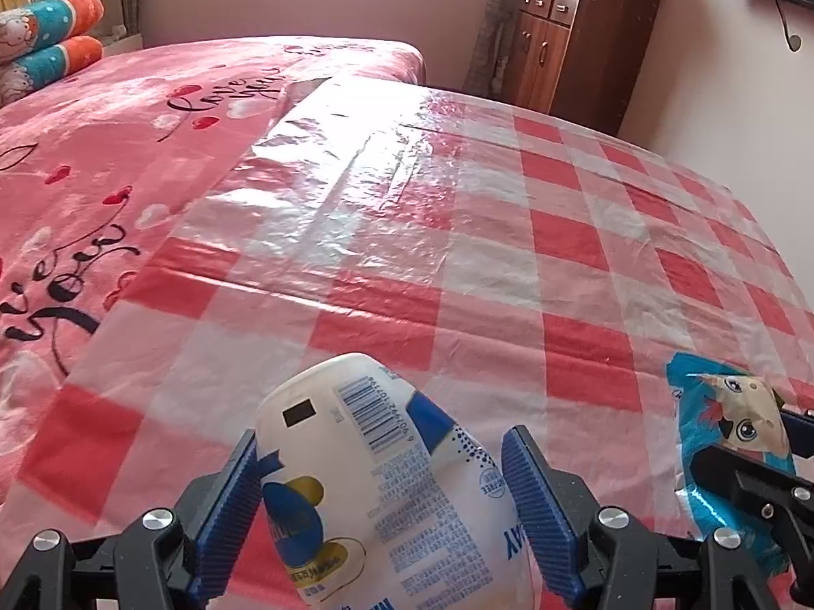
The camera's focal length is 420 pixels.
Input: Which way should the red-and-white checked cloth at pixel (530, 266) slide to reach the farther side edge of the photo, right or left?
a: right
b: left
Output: b
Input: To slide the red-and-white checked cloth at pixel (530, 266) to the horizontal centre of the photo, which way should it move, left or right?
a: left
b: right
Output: a
